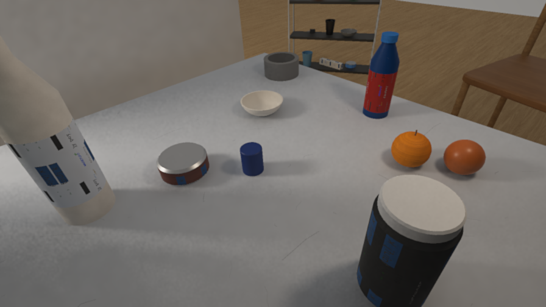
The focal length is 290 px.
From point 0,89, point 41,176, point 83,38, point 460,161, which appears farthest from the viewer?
point 83,38

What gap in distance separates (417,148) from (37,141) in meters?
0.523

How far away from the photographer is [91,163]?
0.411 meters

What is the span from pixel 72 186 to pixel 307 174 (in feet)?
1.137

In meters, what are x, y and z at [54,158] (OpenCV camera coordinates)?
(-0.273, 0.006, 0.364)

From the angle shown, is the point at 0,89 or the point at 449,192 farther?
the point at 0,89

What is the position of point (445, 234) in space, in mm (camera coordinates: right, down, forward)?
(136, 64, 229)

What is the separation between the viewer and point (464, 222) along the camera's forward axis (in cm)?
23.6

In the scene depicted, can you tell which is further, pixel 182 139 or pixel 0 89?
pixel 182 139

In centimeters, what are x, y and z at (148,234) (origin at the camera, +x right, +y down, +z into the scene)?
(-17.8, 11.5, 41.4)

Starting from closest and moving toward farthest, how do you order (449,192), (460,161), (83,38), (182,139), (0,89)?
(449,192) → (0,89) → (460,161) → (182,139) → (83,38)

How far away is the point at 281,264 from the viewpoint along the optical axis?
0.367 metres

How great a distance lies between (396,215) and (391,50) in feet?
1.342

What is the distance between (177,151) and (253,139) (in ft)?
0.500

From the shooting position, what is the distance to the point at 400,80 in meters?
2.195

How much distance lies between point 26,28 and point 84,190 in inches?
20.27

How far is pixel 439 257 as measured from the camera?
0.803 feet

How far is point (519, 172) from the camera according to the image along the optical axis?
0.477 metres

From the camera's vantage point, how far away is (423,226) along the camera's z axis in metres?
0.233

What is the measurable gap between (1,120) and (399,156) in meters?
0.534

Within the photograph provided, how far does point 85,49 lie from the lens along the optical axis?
75.3cm

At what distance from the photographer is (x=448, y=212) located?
0.243m

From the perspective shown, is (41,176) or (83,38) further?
(83,38)
